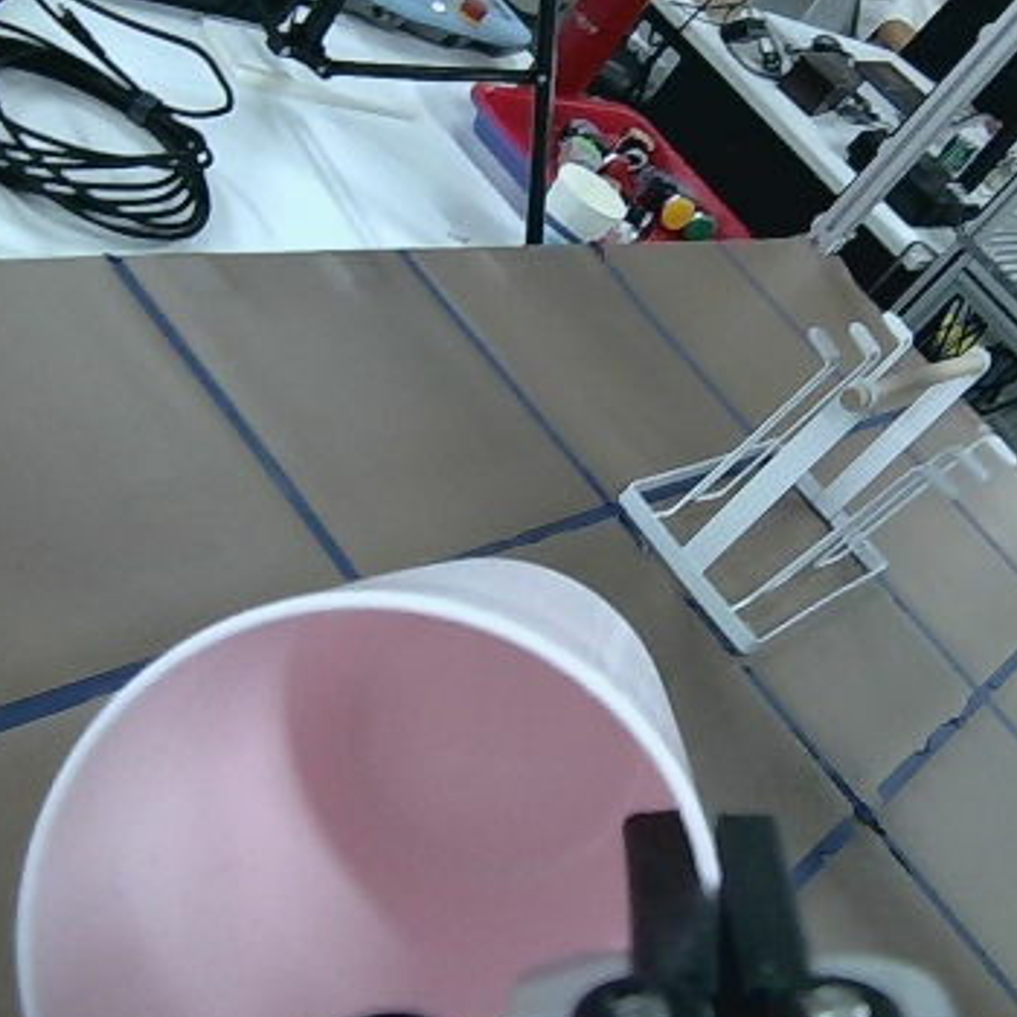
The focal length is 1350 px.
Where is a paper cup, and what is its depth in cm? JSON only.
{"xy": [350, 812], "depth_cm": 21.4}
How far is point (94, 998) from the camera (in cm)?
16.0
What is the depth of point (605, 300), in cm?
108.6
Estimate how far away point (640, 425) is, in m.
0.974
